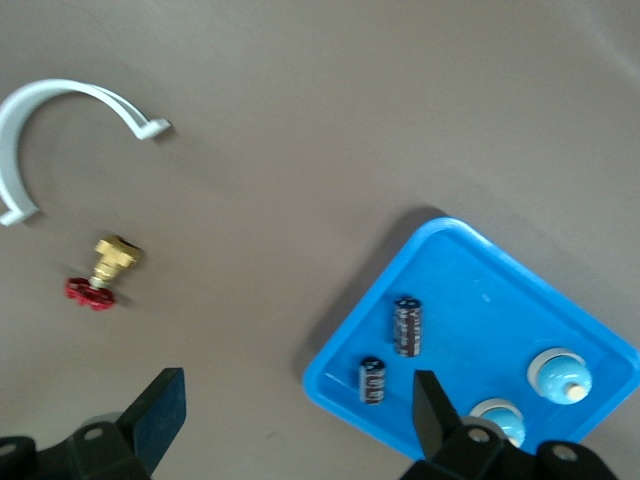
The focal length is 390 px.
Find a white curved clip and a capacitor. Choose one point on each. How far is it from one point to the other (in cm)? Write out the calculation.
White curved clip: pixel (21, 104), depth ≈ 36.6 cm
Capacitor: pixel (407, 314), depth ≈ 41.6 cm
Difference in the image plane ≈ 43.1 cm
Depth difference = 41.6 - 36.6 = 5.0 cm
Total distance = √(difference in the image plane² + depth difference²) = √(43.1² + 5.0²) = 43.4 cm
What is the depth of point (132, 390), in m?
0.475
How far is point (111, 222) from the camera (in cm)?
41.5
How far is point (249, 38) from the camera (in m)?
0.367
